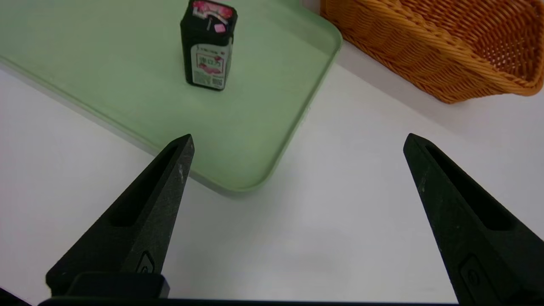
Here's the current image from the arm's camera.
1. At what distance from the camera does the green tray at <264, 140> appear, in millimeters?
289 mm or so.
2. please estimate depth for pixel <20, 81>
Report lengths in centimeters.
It's 25.7 cm away.
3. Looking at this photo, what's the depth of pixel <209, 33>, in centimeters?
Looks like 22.5 cm.
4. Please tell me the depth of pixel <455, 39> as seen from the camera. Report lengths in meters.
It's about 0.418 m away.
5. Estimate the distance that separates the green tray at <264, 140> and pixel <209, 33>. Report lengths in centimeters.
The distance is about 11.4 cm.
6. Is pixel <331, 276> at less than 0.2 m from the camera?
No
